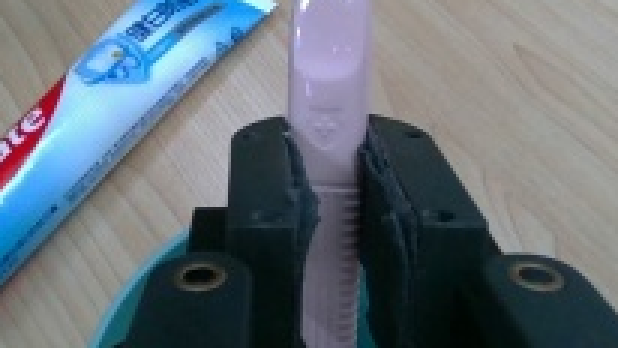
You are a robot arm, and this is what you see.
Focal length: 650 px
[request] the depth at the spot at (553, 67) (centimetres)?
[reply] Approximately 27.7 cm.
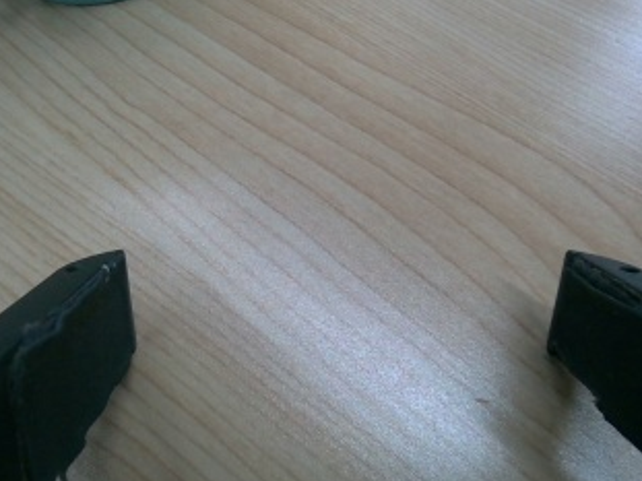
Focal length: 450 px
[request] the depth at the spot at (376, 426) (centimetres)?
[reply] Approximately 9.2 cm.
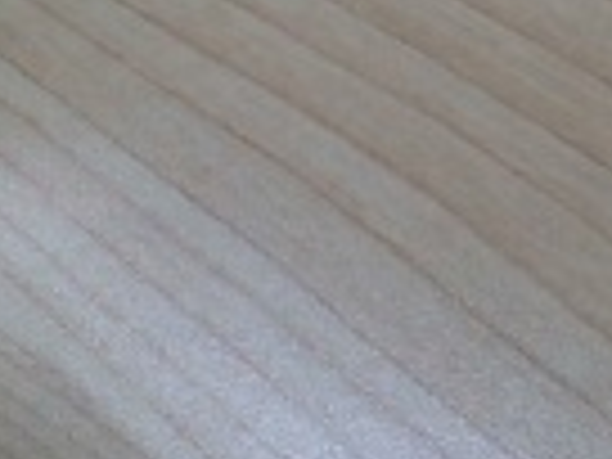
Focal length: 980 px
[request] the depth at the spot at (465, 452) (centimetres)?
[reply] Approximately 10.1 cm.
